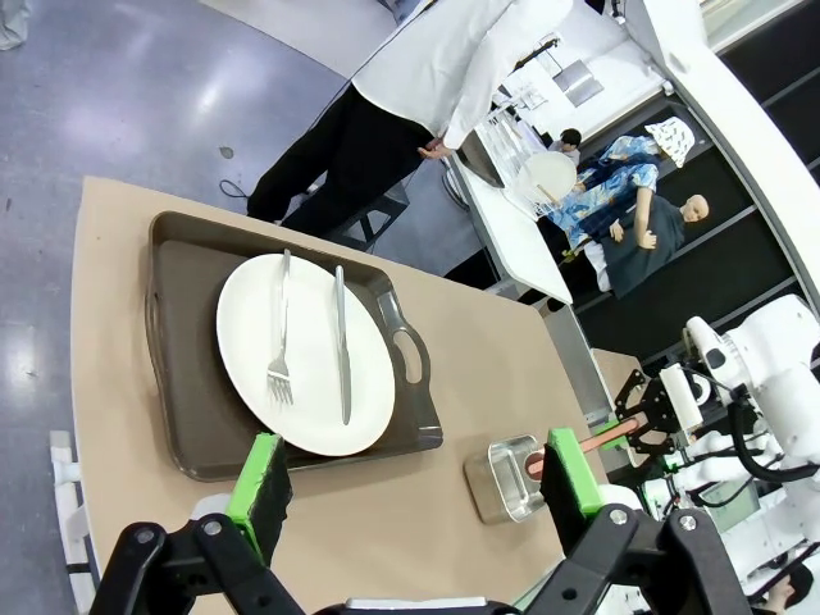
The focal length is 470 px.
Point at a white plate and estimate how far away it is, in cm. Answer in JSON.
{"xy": [309, 423], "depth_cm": 48.4}
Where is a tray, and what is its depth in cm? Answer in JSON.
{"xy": [195, 253], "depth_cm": 48.3}
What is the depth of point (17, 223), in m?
0.910
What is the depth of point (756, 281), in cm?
348.9
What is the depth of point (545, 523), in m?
0.780
